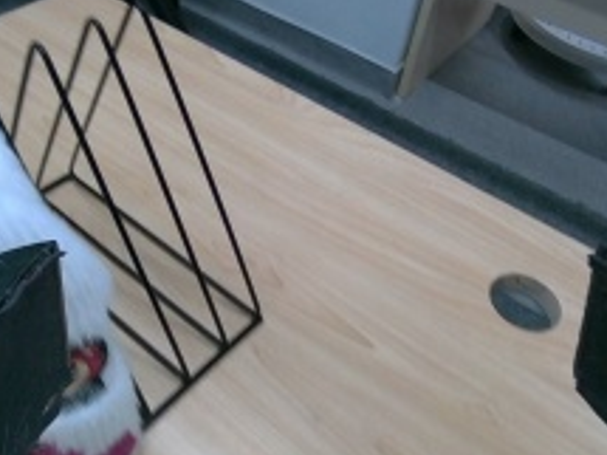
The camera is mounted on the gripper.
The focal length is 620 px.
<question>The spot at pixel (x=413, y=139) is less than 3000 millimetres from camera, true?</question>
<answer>yep</answer>
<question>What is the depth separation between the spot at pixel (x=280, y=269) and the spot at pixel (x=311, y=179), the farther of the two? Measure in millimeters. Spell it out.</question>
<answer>sixty-six millimetres</answer>
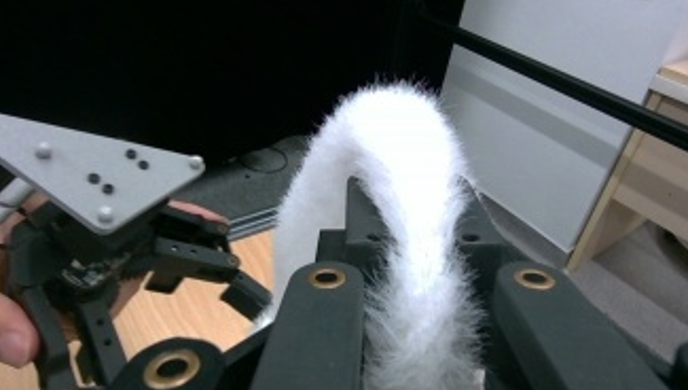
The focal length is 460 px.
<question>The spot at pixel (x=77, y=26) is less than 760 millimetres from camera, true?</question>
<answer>nope</answer>
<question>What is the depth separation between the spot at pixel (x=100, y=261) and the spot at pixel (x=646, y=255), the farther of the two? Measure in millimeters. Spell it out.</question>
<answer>one thousand four hundred fifty-nine millimetres</answer>
